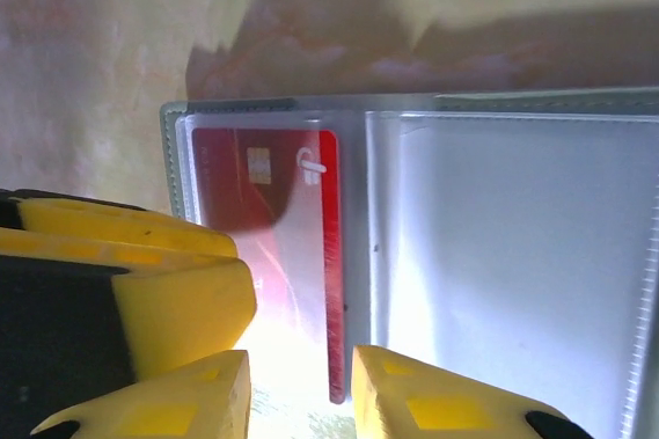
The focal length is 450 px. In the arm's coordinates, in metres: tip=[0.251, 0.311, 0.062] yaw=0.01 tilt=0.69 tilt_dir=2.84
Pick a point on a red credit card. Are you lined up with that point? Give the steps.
Red credit card: at (268, 183)
Spot straight below the gripper: (390, 298)
Gap right in the picture ≈ -0.038 m
Gap up in the picture ≈ 0.029 m
Picture right, in the arm's axes = (cos(yaw), sin(yaw)) = (cos(0.01), sin(0.01)) = (1.000, 0.010)
Picture up, in the arm's axes = (-sin(yaw), cos(yaw)) = (-0.010, 1.000)
Move = gap right · picture right + gap up · picture up = -0.038 · (1.000, 0.010) + 0.029 · (-0.010, 1.000) = (-0.038, 0.029) m
New position = tip + move = (0.251, 0.311) + (-0.038, 0.029) = (0.213, 0.340) m
Distance to move = √((-0.038)² + 0.029²) = 0.048 m
Lined up (within 0.02 m)? 0.048 ≥ 0.02, so no
